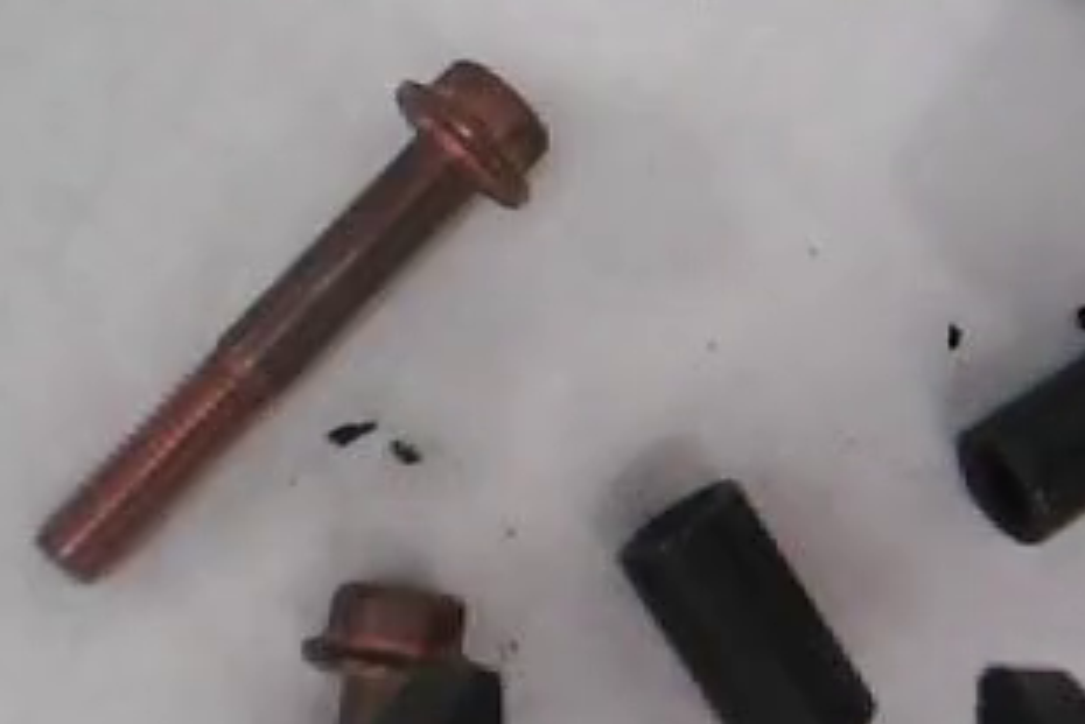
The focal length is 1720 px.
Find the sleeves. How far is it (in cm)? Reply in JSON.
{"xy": [747, 631], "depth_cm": 20.8}
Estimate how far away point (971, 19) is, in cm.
24.3
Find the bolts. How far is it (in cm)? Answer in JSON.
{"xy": [306, 351], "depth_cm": 20.0}
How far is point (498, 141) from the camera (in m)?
0.204
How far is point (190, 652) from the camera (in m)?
0.201
